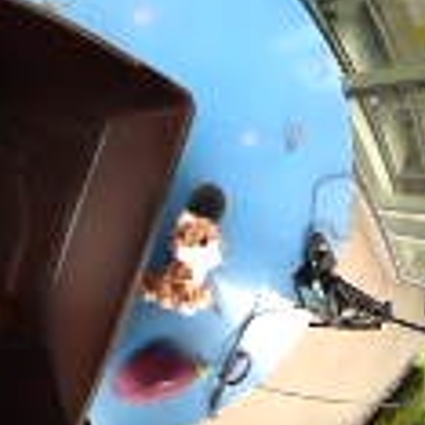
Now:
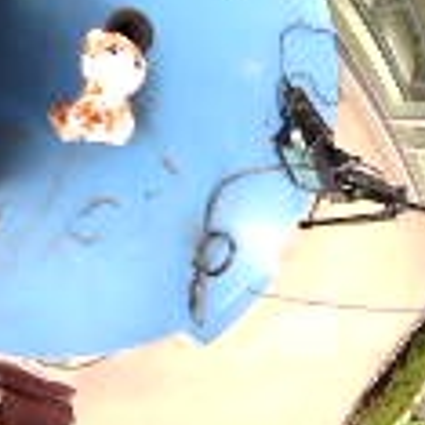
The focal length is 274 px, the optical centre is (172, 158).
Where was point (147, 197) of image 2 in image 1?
[195, 332]
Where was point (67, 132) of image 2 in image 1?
[157, 303]
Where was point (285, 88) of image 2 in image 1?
[310, 234]
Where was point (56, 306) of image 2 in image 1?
[108, 414]
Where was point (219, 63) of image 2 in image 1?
[267, 222]
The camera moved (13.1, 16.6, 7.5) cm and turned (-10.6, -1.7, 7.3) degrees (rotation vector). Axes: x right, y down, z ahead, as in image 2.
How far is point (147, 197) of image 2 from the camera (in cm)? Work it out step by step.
Match in image 1: (195, 332)
Lens distortion: too large to triangulate
Depth ≈ 42.3 cm
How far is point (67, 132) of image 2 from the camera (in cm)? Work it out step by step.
Match in image 1: (157, 303)
Lens distortion: too large to triangulate
Depth ≈ 29.3 cm
